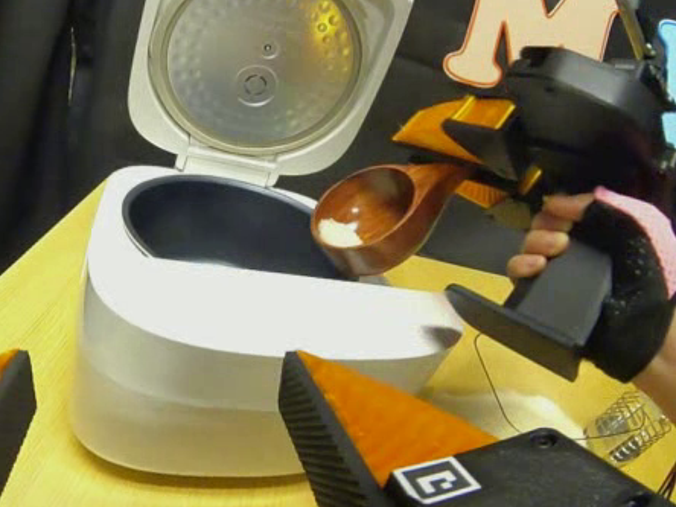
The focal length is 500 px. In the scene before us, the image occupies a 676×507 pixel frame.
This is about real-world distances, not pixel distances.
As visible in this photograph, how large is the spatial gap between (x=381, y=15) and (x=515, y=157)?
0.242 meters

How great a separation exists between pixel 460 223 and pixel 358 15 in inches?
24.36

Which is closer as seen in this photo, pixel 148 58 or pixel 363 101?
pixel 148 58

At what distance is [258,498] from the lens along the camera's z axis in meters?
0.323

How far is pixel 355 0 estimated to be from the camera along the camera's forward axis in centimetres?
36.4

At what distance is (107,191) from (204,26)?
0.179 metres

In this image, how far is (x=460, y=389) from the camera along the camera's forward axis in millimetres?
565

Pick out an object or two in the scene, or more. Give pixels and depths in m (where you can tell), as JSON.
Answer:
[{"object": "wooden spoon", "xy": [385, 212]}, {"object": "rice cooker", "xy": [241, 326], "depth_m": 0.220}]

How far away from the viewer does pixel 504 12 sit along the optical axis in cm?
76.8

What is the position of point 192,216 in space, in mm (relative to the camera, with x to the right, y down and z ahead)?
(-133, -37, 431)

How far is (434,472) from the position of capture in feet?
0.298

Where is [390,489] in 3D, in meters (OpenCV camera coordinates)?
(0.015, 0.055, 0.090)

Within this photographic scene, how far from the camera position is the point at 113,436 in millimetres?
250

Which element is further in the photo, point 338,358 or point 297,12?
point 297,12

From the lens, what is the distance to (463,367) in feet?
2.002

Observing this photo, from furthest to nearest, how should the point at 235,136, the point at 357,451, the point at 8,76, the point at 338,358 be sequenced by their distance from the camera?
1. the point at 8,76
2. the point at 235,136
3. the point at 338,358
4. the point at 357,451

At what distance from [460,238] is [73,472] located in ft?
2.678

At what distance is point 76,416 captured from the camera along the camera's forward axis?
0.255m
